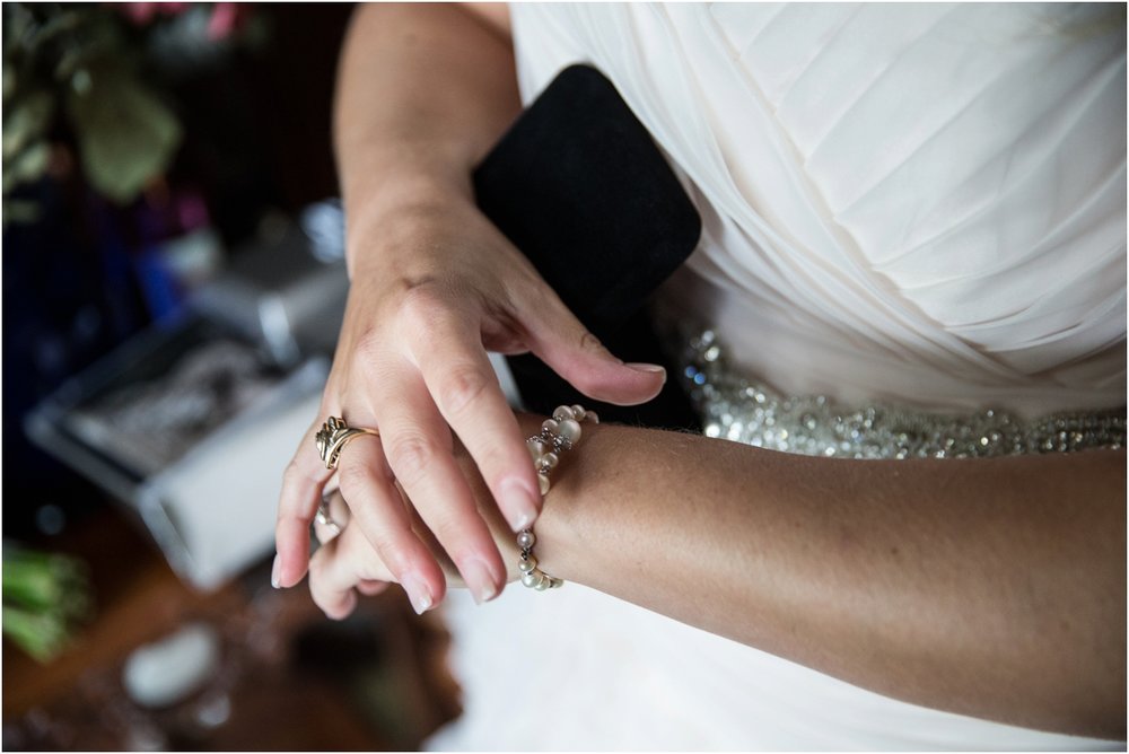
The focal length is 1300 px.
Distance of the beaded bracelet at (544, 464) from the lens, in m?
=> Approx. 0.421 m.
Could you estimate how far the point at (408, 359) is from the camera, in m?
=> Approx. 0.432 m.
How far is the point at (852, 571) to the point at (408, 359), in m?
=> Approx. 0.159 m.
How far into the scene is the point at (1105, 160), counting from the camera, in m?
=> Approx. 0.391 m.
Report the depth value at the point at (986, 580). I need it in m.
=> Approx. 0.360 m.
The point at (852, 571): more than 0.17 m from the lens or not? (yes/no)
=> Yes.
